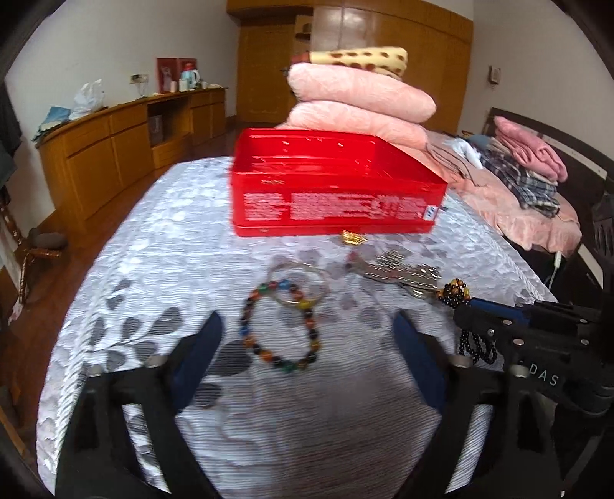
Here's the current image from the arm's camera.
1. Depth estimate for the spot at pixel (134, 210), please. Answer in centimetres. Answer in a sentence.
From where the picture was taken, the spot at pixel (134, 210) is about 25.9 cm away.
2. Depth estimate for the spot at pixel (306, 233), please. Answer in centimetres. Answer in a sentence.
From where the picture was taken, the spot at pixel (306, 233) is about 24.0 cm away.
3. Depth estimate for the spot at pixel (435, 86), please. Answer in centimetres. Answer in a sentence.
From where the picture was taken, the spot at pixel (435, 86) is about 238.1 cm away.
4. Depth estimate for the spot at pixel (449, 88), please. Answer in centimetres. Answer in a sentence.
From where the picture was taken, the spot at pixel (449, 88) is about 233.8 cm away.
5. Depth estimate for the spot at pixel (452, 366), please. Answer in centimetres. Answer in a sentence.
From where the picture was taken, the spot at pixel (452, 366) is about 6.6 cm away.
